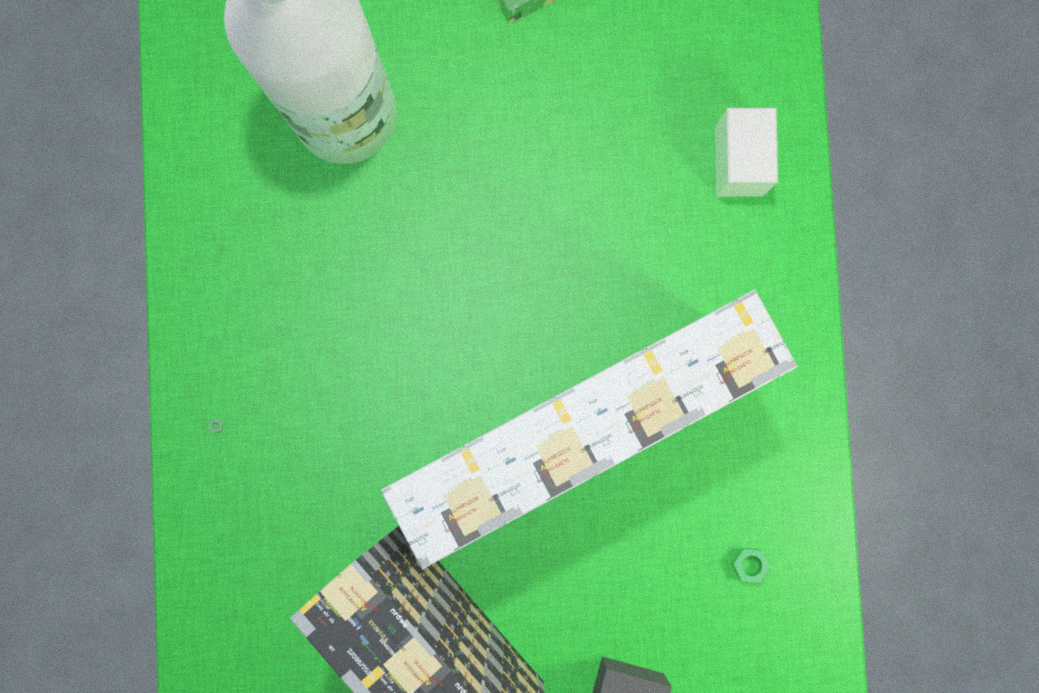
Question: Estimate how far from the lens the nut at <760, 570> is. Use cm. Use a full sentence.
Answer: The distance from the camera to the nut at <760, 570> is 96.0 cm.

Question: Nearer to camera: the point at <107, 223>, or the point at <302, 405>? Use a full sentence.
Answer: Weighing the point at <107, 223> against the point at <302, 405> for camera distance, the nearer is the point at <302, 405>.

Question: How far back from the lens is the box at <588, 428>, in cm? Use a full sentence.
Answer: The box at <588, 428> appears at a camera distance of 78.0 cm.

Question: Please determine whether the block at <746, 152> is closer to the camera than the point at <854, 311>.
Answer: yep

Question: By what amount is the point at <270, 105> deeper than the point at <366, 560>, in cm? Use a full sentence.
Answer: The depth gap between the point at <366, 560> and the farther point at <270, 105> is 28.9 cm.

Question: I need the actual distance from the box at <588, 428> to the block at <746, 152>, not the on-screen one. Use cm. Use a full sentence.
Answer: The 3D distance between the box at <588, 428> and the block at <746, 152> comes to 29.2 cm.

